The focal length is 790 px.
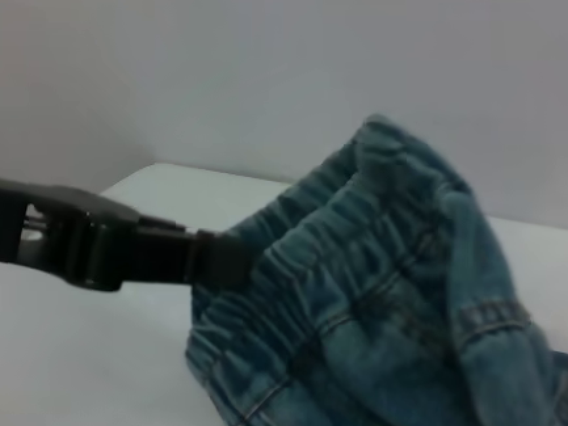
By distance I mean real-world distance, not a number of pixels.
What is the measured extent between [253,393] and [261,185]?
1.006 feet

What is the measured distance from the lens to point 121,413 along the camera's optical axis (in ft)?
1.52

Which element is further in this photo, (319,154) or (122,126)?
(122,126)

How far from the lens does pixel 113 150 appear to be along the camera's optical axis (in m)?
0.82

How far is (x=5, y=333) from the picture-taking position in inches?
23.13

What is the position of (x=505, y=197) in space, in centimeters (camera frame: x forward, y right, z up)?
(49.7, 13.6, 1.0)

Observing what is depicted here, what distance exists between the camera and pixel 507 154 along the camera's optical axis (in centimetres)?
47.3

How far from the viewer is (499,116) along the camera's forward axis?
45.9 cm

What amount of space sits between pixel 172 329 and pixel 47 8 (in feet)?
1.26

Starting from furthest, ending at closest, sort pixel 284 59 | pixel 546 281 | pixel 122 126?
pixel 122 126, pixel 284 59, pixel 546 281

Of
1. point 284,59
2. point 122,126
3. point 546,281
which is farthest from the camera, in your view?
point 122,126

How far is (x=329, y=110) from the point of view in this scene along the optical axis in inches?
21.84

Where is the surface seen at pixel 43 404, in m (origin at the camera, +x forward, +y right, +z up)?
(0.494, -0.150, -0.120)

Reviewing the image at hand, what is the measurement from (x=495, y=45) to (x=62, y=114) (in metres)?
0.55

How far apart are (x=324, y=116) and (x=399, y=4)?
0.394 feet

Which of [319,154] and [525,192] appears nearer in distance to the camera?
[525,192]

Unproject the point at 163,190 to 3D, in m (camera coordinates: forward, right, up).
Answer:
(0.740, -0.113, 0.021)

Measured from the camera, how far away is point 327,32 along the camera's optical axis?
1.681ft

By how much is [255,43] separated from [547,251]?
0.24m

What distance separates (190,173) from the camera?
750mm

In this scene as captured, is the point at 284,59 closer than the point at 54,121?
Yes

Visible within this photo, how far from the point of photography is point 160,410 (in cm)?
45.4

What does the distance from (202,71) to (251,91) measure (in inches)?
2.07
